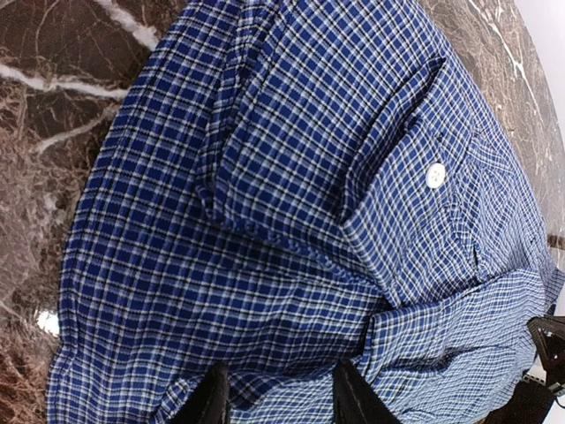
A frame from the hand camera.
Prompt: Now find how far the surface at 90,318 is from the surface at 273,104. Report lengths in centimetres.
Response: ~9.4 cm.

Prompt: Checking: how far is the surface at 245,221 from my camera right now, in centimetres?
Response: ~9.5 cm.

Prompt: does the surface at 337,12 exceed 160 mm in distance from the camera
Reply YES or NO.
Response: NO.

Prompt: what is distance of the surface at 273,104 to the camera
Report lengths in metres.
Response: ~0.096 m.

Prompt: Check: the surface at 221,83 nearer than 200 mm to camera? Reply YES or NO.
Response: YES.

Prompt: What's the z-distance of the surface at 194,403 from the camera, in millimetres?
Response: ~65 mm.

